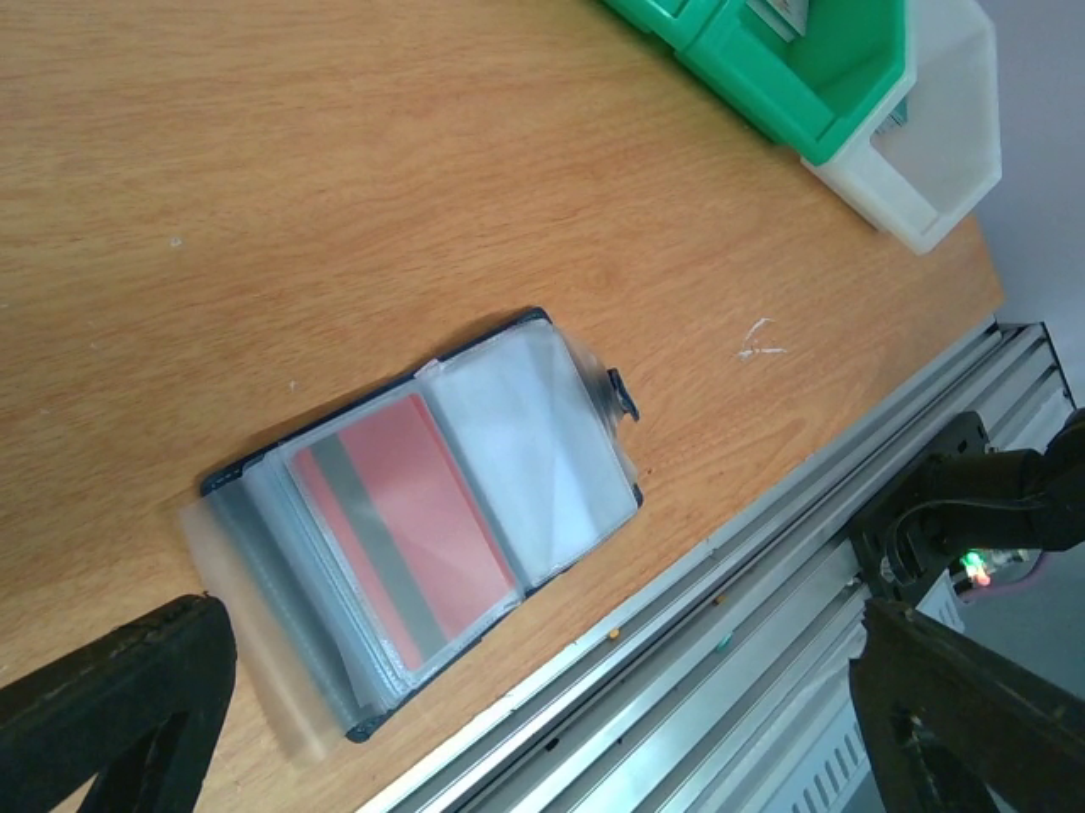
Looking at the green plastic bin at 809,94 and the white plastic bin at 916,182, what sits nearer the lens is the green plastic bin.
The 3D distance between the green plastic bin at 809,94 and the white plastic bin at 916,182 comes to 0.154 meters.
